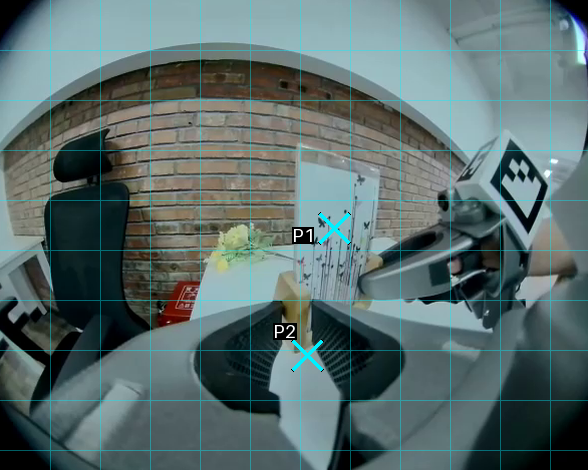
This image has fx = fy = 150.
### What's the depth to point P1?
approx. 0.113 m

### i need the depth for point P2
approx. 0.199 m

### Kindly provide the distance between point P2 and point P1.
approx. 0.208 m

